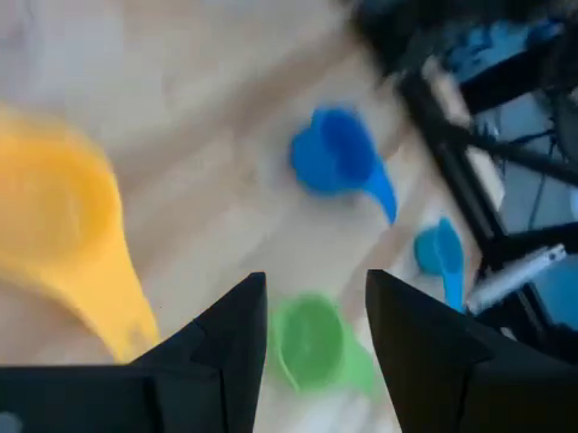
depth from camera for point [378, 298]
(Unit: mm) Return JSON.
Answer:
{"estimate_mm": 94}
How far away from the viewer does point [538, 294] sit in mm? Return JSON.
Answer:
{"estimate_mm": 698}
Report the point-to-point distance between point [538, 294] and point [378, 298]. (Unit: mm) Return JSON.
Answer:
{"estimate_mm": 747}
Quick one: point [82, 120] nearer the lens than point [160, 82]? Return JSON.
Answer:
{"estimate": true}
